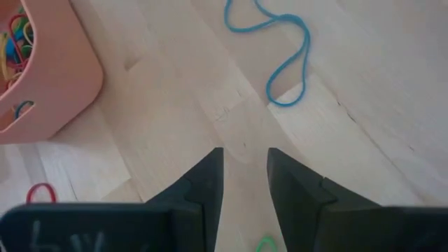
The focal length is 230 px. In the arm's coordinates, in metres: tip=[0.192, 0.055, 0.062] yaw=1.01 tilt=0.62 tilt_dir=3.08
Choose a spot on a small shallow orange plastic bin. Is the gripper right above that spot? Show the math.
Small shallow orange plastic bin: pixel (59, 81)
Going straight down, the gripper lands at: (267, 165)
Offset right in the picture ~ -0.160 m
Offset up in the picture ~ 0.067 m
Picture right, in the arm's axes = (cos(yaw), sin(yaw)) = (cos(1.01), sin(1.01)) = (0.532, 0.847)
Picture up, in the arm's axes = (-sin(yaw), cos(yaw)) = (-0.847, 0.532)
Move = offset right * picture right + offset up * picture up = -0.160 * (0.532, 0.847) + 0.067 * (-0.847, 0.532) = (-0.142, -0.100) m
New position = tip + move = (0.192, 0.055) + (-0.142, -0.100) = (0.050, -0.045) m
Distance to move = sqrt((-0.142)**2 + (-0.100)**2) = 0.174 m
Lined up (within 0.02 m)? 0.174 >= 0.02, so no
